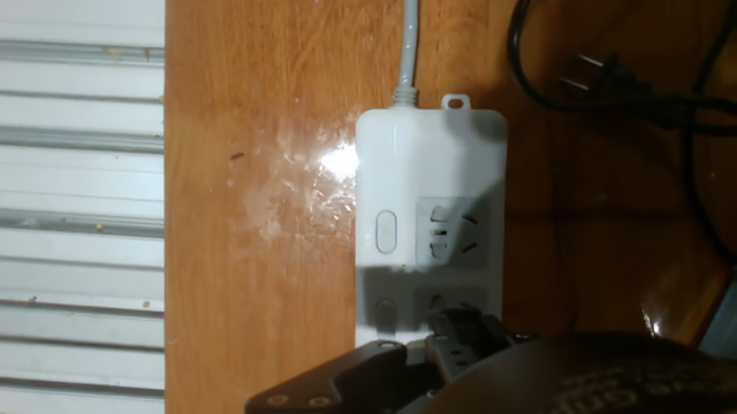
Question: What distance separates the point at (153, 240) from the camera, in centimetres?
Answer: 28.4 cm.

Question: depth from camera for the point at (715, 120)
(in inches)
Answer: About 10.1 in.

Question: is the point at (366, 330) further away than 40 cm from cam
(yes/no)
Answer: no

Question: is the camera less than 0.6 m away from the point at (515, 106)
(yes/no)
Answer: yes

